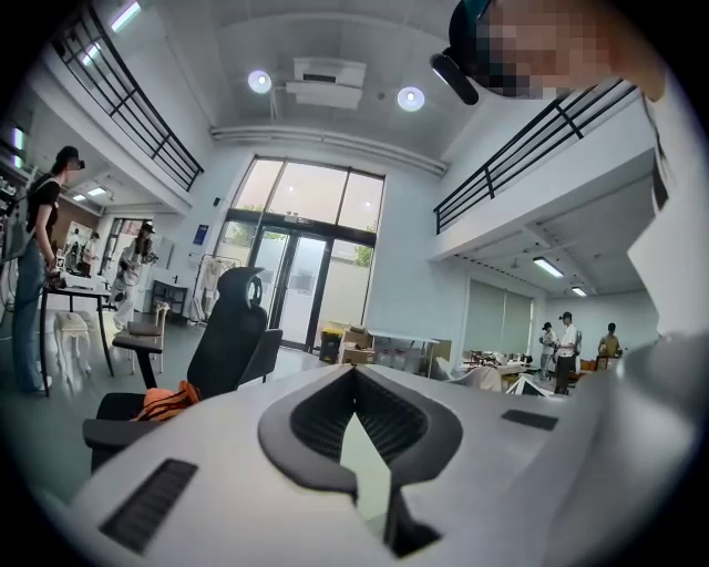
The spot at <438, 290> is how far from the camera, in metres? 3.441
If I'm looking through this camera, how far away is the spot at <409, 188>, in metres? 3.655
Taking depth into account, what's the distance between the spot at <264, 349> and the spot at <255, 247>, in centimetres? 293.0
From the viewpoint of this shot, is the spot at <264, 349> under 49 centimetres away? no
